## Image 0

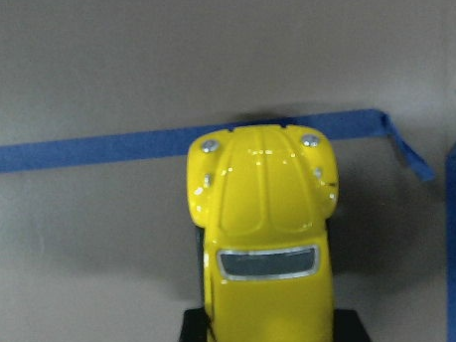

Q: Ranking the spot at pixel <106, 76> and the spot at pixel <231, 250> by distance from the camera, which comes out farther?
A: The spot at pixel <106, 76>
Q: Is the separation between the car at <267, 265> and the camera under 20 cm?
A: Yes
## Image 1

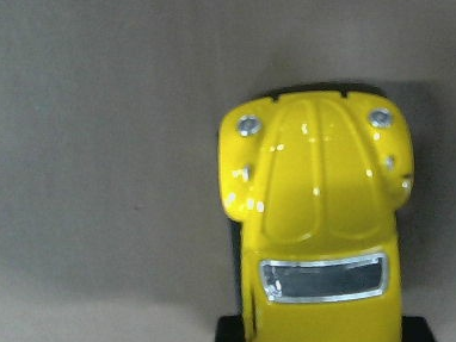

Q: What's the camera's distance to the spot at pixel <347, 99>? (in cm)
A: 13.5 cm
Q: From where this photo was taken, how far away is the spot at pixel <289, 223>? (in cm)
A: 13.2 cm
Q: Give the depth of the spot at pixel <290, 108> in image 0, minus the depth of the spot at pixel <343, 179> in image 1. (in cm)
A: 3.5 cm
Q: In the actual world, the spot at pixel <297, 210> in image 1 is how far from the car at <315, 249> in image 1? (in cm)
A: 1.0 cm
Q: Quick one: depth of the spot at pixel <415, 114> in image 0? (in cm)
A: 16.5 cm
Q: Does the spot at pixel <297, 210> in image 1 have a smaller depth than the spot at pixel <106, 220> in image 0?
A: Yes
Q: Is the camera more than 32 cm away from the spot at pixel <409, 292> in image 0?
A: No
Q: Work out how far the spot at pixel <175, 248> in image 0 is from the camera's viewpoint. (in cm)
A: 18.1 cm
